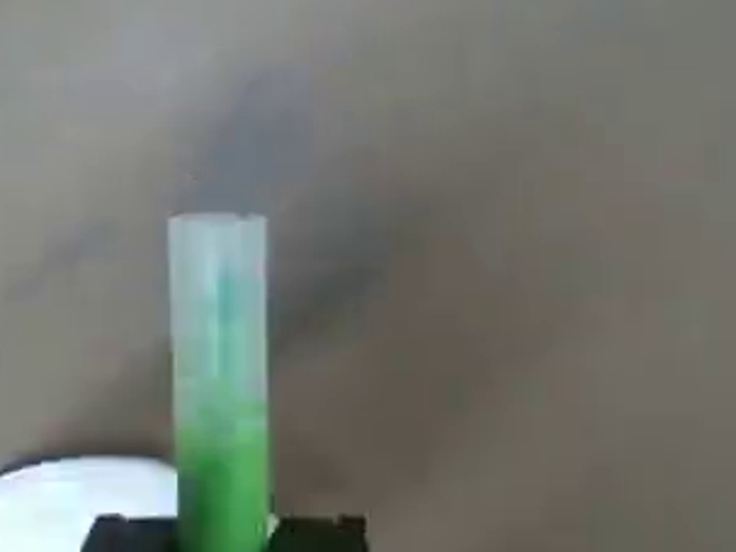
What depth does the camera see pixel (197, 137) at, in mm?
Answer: 328
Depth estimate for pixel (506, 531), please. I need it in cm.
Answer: 36.6
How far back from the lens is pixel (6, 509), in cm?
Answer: 32.7
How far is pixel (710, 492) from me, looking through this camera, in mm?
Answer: 375
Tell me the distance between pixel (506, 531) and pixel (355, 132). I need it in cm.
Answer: 16.2
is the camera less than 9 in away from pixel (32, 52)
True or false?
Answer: false
